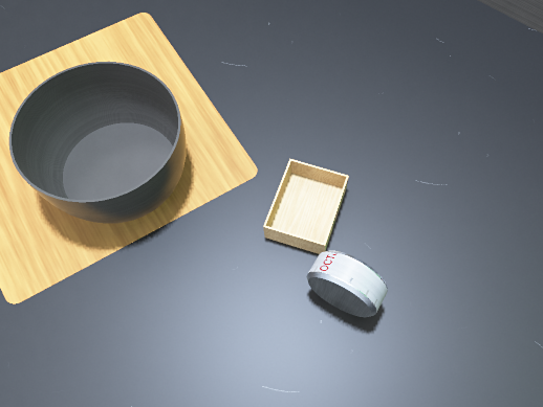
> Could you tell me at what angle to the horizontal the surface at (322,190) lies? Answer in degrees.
~0°
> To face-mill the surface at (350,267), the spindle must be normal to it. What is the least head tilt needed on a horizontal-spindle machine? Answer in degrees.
~87°
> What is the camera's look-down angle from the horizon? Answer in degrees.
~62°
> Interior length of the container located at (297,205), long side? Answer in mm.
~93 millimeters
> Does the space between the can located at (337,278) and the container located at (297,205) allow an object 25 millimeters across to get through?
No
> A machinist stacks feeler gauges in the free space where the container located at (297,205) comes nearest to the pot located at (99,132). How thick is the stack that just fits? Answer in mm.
~113 millimeters
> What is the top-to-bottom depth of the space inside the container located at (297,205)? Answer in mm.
~29 millimeters
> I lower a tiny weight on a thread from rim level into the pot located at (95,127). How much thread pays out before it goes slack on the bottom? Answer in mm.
~89 millimeters
